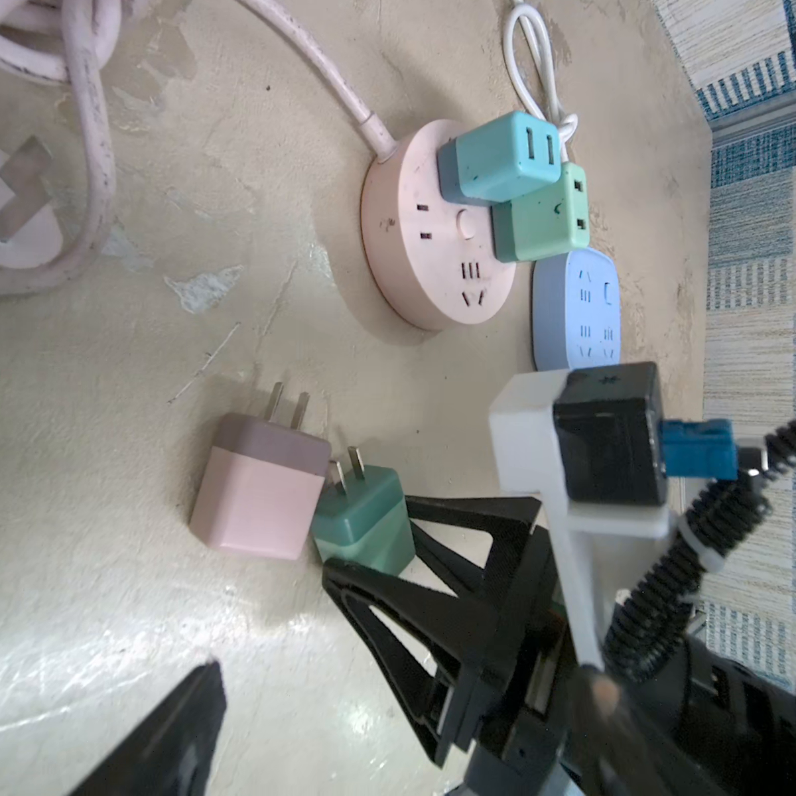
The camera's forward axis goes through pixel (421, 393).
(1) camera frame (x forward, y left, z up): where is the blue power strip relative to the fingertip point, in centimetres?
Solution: (23.2, -13.1, 12.3)
